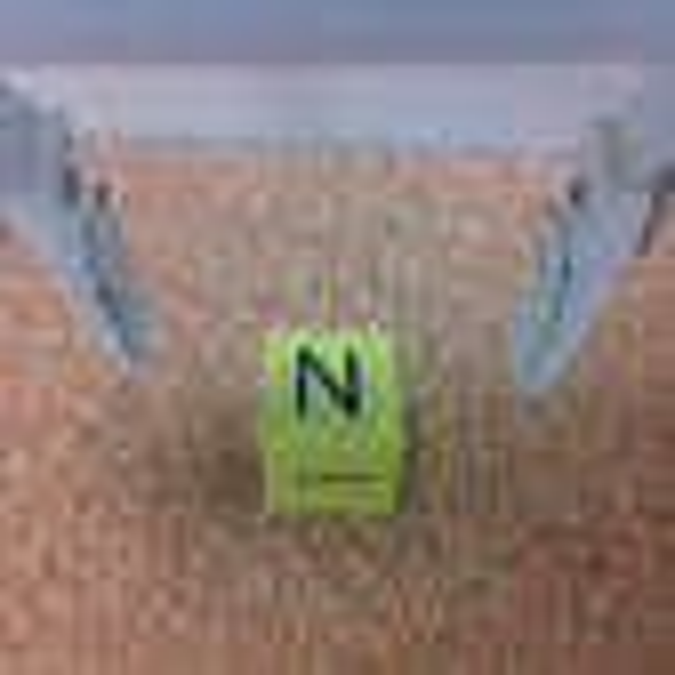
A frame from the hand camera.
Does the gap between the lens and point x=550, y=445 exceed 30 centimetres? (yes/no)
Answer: No
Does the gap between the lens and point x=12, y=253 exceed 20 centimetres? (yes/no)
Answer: Yes
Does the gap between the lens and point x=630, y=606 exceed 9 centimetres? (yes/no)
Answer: Yes
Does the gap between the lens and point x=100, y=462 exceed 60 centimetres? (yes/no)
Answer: No
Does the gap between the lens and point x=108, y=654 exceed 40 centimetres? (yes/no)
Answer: No
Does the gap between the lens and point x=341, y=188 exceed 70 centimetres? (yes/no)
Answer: No
